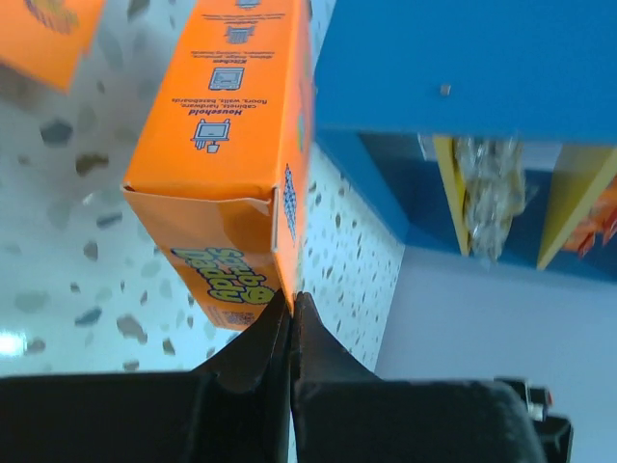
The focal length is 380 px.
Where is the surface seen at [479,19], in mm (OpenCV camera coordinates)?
(146, -190, 329)

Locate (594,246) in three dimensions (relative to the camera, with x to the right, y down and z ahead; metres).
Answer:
(0.503, 0.021, 0.668)

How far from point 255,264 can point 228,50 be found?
0.069 meters

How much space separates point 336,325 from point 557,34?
0.437 m

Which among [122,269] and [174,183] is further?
[122,269]

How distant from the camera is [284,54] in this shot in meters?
0.118

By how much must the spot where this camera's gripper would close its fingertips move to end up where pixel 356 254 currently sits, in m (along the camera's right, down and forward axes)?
(0.074, 0.006, 0.446)

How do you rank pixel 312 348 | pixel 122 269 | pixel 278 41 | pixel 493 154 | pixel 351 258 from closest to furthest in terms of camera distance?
pixel 312 348
pixel 278 41
pixel 122 269
pixel 493 154
pixel 351 258

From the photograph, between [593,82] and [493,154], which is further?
[493,154]

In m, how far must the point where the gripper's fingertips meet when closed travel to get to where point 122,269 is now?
0.138

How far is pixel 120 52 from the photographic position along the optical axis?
20.5cm

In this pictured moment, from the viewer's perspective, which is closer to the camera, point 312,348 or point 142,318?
point 312,348

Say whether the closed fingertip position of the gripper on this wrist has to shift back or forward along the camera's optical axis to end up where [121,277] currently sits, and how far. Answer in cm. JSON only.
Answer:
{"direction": "forward", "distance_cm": 8.3}

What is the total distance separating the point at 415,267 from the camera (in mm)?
885

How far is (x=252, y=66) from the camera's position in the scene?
4.53 inches

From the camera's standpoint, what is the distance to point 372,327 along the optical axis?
747mm

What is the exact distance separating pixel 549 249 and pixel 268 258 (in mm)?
589

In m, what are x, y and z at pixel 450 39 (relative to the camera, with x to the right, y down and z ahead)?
(0.122, -0.176, 0.336)

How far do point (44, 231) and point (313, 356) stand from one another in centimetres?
17.4

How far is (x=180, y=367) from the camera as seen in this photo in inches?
11.42

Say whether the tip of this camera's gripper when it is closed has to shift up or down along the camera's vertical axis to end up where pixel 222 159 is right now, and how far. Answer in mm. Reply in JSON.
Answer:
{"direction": "up", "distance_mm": 43}

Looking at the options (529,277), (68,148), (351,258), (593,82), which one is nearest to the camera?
(68,148)

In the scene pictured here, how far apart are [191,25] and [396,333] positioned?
822mm

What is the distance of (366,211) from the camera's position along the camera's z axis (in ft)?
1.974

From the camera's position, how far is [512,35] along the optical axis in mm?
313

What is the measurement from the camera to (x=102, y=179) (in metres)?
0.209

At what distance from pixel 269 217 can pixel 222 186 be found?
1.4cm
